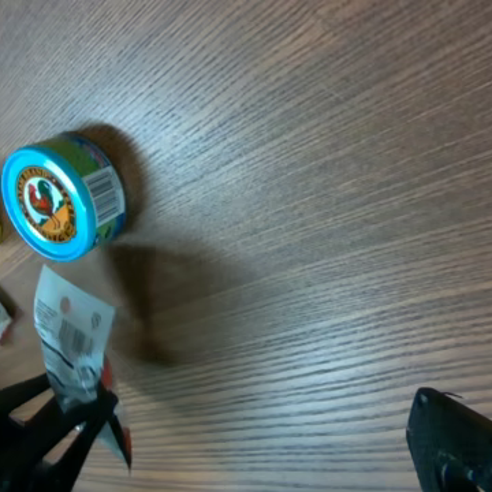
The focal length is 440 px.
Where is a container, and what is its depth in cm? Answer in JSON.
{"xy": [60, 182], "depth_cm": 24.7}
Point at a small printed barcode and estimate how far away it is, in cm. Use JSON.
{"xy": [77, 343], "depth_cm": 24.8}
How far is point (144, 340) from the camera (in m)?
0.322
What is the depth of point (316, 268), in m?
0.225
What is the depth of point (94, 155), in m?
0.255
